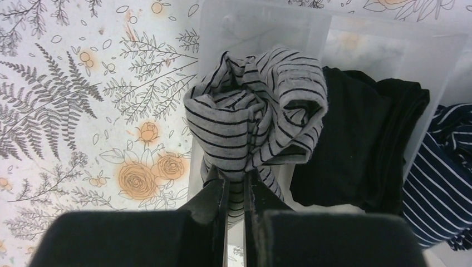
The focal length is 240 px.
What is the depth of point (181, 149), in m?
0.228
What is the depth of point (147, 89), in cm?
21.1
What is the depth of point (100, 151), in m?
0.236
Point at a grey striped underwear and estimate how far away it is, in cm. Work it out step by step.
Pixel: (256, 104)
Opposite edges: (201, 146), (324, 114)
Apparent size = √((324 − 201)² + (146 − 114)²) = 127 px
Real size ≈ 5.8 cm
Distance = focal length × real size ÷ apparent size = 240 × 5.8 ÷ 127 = 11.0 cm
